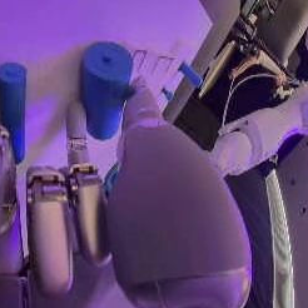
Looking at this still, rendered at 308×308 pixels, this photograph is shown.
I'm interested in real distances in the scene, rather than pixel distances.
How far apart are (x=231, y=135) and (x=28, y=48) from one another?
0.442 m

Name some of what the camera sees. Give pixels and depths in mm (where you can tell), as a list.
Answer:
- stubby blue cylinder [105,88]
- thinner blue peg [12,107]: 56 mm

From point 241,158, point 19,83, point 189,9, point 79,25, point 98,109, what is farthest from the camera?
point 241,158

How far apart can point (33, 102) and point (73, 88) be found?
33 mm

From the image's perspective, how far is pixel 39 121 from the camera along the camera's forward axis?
3.82 inches

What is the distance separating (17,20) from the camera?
0.155 ft

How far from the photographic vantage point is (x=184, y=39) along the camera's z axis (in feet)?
0.770

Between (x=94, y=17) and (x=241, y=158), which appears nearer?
(x=94, y=17)

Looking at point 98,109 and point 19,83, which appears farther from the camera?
point 98,109

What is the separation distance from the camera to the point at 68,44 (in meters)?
0.082

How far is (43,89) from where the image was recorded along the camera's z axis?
8.4 cm

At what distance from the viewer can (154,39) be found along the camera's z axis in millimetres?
163

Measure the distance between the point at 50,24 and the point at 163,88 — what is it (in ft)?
0.717

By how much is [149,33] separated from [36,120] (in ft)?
0.397

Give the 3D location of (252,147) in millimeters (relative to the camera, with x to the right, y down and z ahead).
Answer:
(256, -13, 409)

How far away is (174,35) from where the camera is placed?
0.197 m

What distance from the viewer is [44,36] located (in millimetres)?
65

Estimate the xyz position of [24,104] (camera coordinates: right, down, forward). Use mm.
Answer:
(-61, -19, 63)
